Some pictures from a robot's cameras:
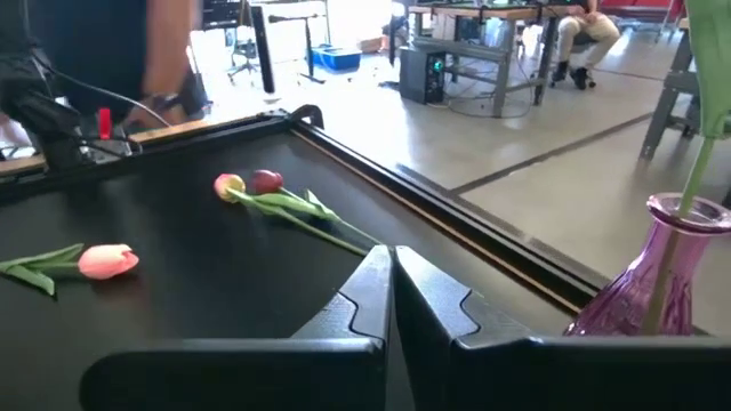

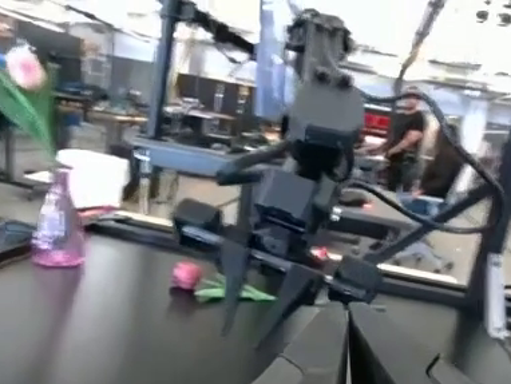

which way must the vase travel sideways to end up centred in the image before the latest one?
left
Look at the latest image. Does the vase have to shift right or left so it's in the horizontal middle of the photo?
right
